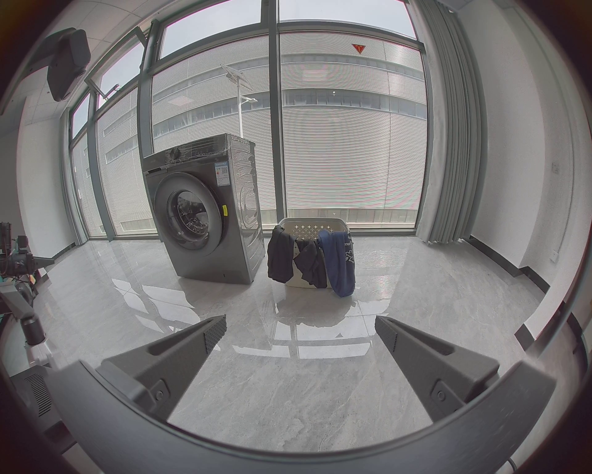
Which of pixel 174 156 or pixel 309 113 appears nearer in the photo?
pixel 174 156

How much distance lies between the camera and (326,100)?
3.646ft

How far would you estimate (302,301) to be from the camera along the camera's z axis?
82.8cm

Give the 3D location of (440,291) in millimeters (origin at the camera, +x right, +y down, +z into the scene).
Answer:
(903, 343, 765)

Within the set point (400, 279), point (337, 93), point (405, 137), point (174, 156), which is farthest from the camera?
point (405, 137)

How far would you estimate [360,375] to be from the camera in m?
0.457

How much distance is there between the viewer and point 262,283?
3.186 ft

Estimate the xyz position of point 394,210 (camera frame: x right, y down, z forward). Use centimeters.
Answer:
(102.7, -27.8, 151.5)

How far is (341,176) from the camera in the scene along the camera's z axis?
4.603 feet

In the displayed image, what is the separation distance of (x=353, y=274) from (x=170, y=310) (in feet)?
3.415

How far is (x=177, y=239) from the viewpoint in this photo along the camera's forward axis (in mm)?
841

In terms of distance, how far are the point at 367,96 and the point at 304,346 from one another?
1870 mm

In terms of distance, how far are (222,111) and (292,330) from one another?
1770mm

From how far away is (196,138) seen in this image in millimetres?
1250

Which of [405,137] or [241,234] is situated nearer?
[241,234]

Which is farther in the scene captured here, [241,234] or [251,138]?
[251,138]

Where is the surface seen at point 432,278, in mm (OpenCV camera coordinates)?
(937, 288, 883)

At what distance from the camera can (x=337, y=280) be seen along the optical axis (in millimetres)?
776

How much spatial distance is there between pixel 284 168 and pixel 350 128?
70.0 cm

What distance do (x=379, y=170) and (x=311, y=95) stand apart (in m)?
0.919

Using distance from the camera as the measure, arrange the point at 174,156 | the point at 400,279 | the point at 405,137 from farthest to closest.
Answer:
the point at 405,137 → the point at 400,279 → the point at 174,156

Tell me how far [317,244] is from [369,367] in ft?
1.864

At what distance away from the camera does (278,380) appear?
0.462m
